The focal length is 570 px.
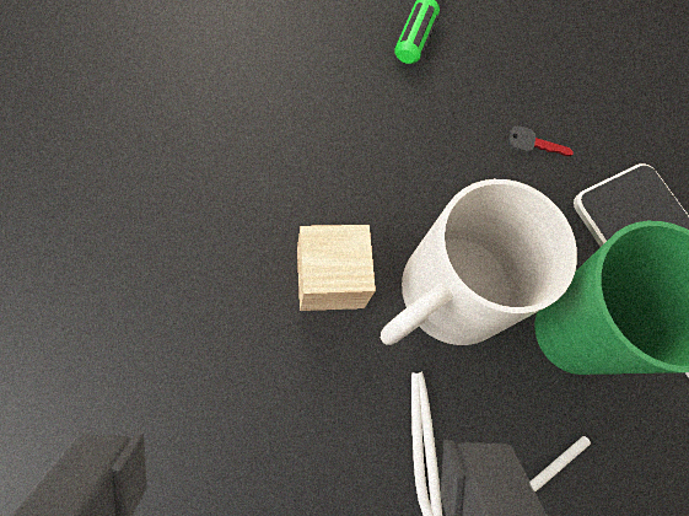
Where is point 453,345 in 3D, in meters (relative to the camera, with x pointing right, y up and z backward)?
(0.069, -0.056, -0.365)

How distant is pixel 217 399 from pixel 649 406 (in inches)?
10.61

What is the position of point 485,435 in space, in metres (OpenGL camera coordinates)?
(0.085, -0.107, -0.350)

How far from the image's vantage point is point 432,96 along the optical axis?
1.396 feet

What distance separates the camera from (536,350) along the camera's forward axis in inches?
14.61

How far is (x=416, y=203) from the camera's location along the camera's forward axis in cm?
39.5

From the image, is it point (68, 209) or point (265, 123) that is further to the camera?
point (265, 123)

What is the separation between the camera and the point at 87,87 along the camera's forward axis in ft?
1.286

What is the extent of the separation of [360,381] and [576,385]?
0.454 ft

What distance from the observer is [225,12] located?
16.81 inches

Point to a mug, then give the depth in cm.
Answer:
(491,258), 38.4 cm

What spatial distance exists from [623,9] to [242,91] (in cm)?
32.6

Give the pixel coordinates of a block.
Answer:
(334, 267)

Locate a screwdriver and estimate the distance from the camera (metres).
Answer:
(419,25), 0.420 metres

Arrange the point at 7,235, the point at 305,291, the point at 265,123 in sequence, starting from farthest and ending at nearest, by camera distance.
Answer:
the point at 265,123 > the point at 7,235 > the point at 305,291

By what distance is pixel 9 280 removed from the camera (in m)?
0.344

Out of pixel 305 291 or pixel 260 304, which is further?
pixel 260 304

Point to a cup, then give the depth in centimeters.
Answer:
[647,304], 34.9 centimeters

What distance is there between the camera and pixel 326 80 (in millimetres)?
418

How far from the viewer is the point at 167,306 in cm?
35.1

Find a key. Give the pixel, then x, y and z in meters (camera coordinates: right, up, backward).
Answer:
(531, 141), at (0.136, 0.085, -0.419)

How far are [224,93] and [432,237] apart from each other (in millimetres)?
195
